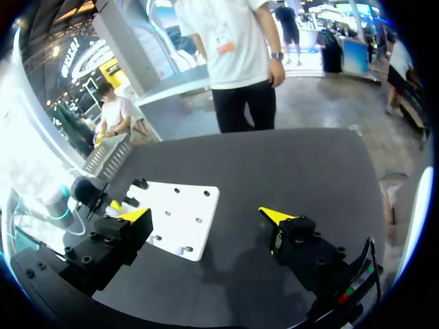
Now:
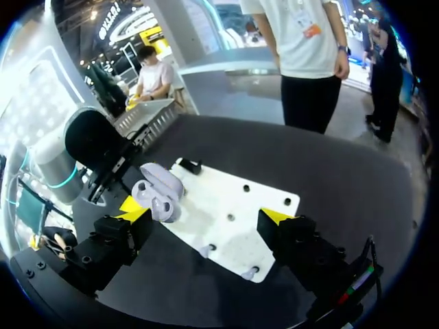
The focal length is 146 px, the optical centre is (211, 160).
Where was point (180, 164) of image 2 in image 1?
[132, 183]
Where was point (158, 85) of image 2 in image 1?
[119, 120]
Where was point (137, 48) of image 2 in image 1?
[98, 83]
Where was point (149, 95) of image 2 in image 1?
[112, 131]
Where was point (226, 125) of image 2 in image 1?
[166, 147]
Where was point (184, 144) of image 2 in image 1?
[139, 169]
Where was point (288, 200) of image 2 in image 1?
[206, 192]
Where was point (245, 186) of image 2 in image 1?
[175, 189]
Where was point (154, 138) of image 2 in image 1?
[117, 168]
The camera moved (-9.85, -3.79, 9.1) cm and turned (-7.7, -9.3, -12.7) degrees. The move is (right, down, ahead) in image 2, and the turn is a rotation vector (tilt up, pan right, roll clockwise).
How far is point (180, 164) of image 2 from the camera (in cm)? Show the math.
Match in image 1: (132, 183)
Lens distortion: too large to triangulate
Depth by eye: about 32.9 cm
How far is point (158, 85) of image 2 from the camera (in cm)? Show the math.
Match in image 1: (119, 120)
Lens distortion: too large to triangulate
Depth by eye: about 130.4 cm
